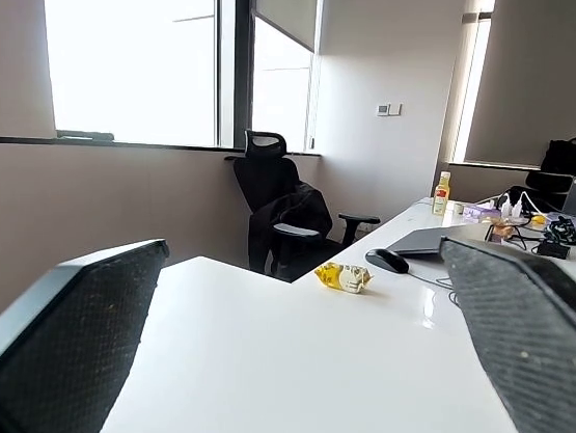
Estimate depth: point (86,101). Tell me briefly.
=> Looks like 120.9 cm.
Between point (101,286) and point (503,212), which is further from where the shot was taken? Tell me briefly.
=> The farther one is point (503,212).
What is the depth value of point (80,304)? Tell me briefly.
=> Somewhere near 6.1 cm.
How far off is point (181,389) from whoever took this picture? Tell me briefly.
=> Maybe 31.9 cm.
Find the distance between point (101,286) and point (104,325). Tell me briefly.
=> The distance is about 0.9 cm.
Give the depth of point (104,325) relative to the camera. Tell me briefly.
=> I'd say 6.7 cm.
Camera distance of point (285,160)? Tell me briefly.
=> Roughly 182.3 cm from the viewpoint.
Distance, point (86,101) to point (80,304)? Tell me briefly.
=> approx 142.1 cm
